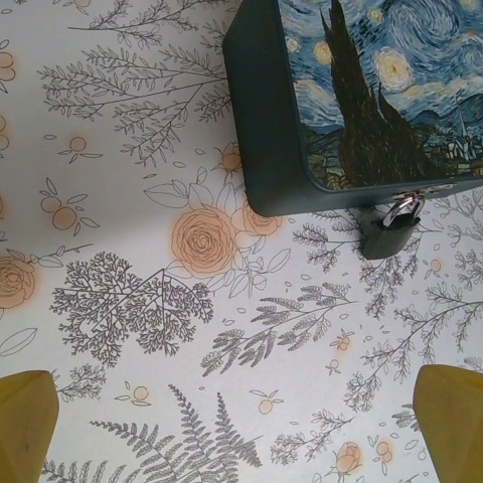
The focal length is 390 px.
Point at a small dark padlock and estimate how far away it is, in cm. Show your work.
Position in the image: (390, 233)
Opposite edges: (363, 254), (422, 208)
Apparent size = √((422 - 363)² + (254 - 208)²) = 75 px
Real size ≈ 4.5 cm
Distance = focal length · real size / apparent size = 390 · 4.5 / 75 = 23.4 cm
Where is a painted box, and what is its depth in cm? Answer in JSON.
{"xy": [370, 101], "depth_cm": 18.8}
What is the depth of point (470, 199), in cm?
30.2
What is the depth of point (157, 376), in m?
0.213
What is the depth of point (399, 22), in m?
0.201
